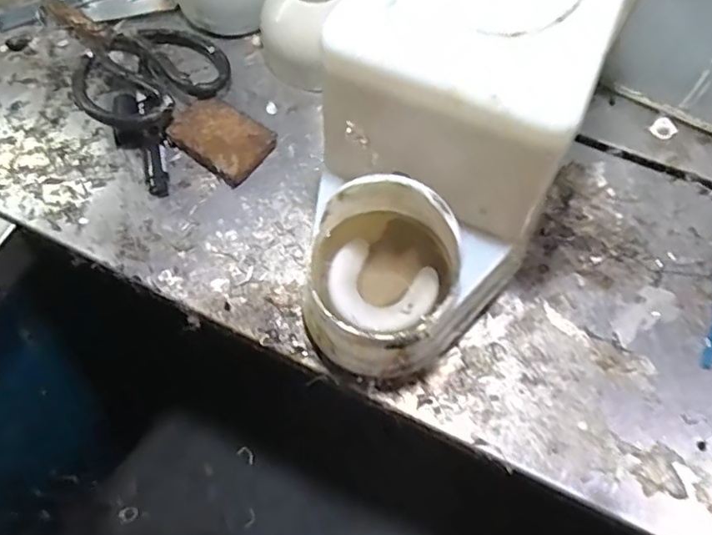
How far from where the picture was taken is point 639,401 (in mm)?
367

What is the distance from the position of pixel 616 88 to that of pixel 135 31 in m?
0.388

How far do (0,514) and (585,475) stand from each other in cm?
62.5

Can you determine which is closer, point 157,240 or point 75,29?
point 157,240

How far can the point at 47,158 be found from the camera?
44.0cm

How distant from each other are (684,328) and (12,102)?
1.670ft

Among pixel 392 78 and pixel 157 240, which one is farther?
pixel 157 240

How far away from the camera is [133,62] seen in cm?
48.0

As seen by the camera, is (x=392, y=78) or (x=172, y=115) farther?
(x=172, y=115)

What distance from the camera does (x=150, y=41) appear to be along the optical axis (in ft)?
1.560

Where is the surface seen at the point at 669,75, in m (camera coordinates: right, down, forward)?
(0.231, -0.141, 0.433)

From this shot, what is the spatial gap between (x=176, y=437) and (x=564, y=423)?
351 millimetres

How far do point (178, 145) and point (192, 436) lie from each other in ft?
0.897

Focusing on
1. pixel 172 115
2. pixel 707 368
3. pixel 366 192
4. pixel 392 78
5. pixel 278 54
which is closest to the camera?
pixel 392 78

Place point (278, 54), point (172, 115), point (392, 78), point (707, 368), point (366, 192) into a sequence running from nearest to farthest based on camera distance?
point (392, 78) < point (366, 192) < point (707, 368) < point (172, 115) < point (278, 54)

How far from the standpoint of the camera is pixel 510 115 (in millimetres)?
270

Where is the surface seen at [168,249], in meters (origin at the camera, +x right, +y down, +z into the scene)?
(-0.128, -0.013, 0.409)

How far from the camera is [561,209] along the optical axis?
0.419 meters

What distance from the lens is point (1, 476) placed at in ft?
2.032

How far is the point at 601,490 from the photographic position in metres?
0.348

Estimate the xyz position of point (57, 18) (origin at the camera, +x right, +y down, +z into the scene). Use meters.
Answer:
(-0.250, -0.209, 0.491)

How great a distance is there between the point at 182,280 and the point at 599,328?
274 mm

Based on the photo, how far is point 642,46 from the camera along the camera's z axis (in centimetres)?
42.5
